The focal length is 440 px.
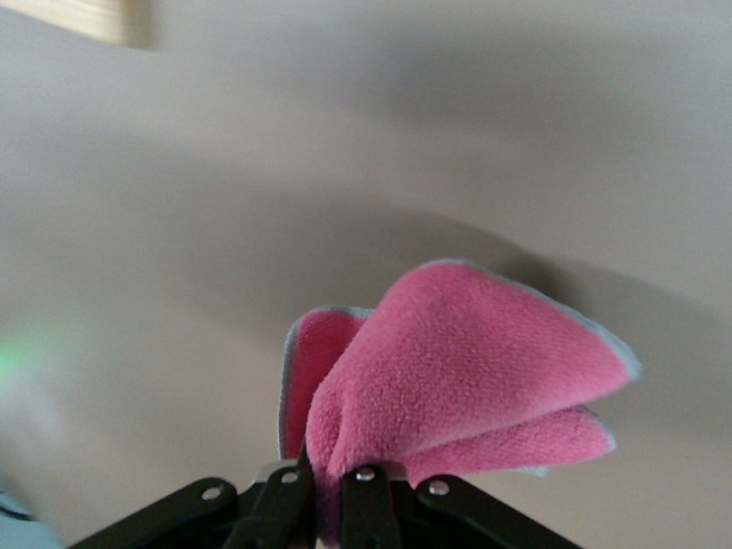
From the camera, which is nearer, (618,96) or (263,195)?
(618,96)

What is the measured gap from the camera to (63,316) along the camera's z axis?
0.44 meters

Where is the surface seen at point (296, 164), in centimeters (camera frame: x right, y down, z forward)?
(-4.1, -6.4, 25.4)

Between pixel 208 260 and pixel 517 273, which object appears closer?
pixel 517 273

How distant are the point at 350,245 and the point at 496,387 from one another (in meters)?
0.14

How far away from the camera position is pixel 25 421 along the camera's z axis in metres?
0.61

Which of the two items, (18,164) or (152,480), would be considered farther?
(152,480)

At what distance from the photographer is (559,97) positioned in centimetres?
18.4

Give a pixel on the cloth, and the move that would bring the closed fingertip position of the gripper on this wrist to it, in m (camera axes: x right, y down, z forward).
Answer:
(459, 355), offset (0.040, -0.034, -0.021)

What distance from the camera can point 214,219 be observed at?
0.980ft

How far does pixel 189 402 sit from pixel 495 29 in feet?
1.24

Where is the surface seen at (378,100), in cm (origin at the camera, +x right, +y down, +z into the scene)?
(0.5, -8.7, 21.9)

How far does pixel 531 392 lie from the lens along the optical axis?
143 mm

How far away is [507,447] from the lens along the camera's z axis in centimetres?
16.6

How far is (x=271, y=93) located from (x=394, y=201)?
0.09m

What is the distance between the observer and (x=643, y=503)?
0.786ft

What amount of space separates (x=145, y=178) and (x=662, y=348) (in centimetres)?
33.1

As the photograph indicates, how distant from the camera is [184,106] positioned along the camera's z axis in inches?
10.75
